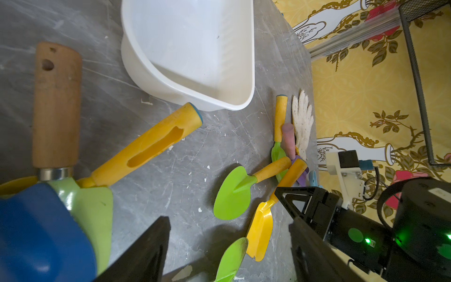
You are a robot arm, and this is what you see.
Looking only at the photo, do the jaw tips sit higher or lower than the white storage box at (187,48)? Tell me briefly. The jaw tips are lower in the photo.
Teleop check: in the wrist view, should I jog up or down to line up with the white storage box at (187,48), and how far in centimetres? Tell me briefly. 9.2 cm up relative to the gripper axis.
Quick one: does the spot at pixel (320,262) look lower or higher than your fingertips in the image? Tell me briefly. The spot at pixel (320,262) is lower in the image.
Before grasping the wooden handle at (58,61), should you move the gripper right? No
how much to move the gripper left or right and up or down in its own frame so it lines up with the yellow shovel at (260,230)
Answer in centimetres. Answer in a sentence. You'd move 6.7 cm right and 19.8 cm down.
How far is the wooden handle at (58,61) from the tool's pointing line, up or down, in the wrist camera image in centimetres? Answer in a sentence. Jog 8.3 cm up.
